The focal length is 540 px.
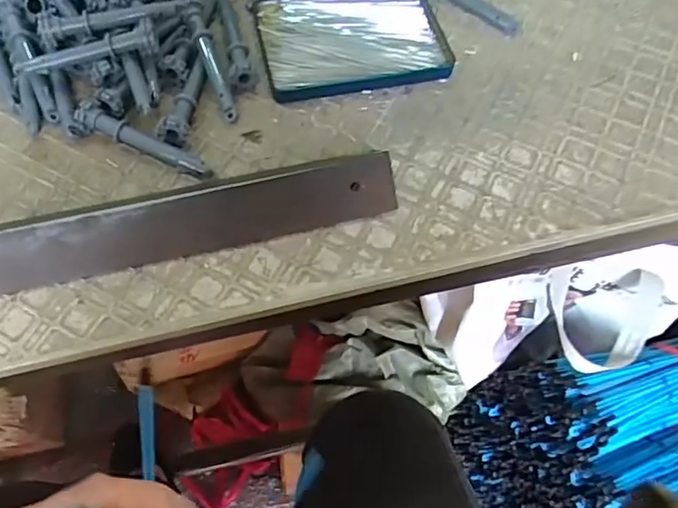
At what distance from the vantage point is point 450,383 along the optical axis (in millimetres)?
870

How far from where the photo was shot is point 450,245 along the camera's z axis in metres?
0.33

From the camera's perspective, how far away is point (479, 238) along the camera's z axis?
334mm

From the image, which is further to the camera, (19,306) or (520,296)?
(520,296)

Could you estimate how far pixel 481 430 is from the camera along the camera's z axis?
0.86m

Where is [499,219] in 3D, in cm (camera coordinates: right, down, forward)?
(9.4, -2.1, 34.2)

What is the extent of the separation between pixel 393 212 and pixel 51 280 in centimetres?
20.6

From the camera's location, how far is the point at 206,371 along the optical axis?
0.97m

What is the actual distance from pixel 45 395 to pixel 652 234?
0.88 metres

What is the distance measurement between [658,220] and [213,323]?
27.5 centimetres

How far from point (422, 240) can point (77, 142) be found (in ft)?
0.75

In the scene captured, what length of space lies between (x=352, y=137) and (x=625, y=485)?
537 mm

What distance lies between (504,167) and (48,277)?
286mm

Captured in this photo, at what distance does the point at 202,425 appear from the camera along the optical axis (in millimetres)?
966

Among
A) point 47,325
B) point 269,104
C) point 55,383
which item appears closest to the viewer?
point 47,325

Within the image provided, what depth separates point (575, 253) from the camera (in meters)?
0.38

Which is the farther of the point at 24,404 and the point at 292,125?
the point at 24,404

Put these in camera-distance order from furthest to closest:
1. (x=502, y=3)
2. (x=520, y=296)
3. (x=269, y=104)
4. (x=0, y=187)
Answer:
(x=520, y=296)
(x=502, y=3)
(x=269, y=104)
(x=0, y=187)

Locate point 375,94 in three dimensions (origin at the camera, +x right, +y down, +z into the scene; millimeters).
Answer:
(23, -109, 381)

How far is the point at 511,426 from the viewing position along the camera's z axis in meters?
0.80

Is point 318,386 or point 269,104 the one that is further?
point 318,386

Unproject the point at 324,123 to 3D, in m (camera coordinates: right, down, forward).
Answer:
(-0.011, -0.087, 0.366)

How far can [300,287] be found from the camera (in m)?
0.31
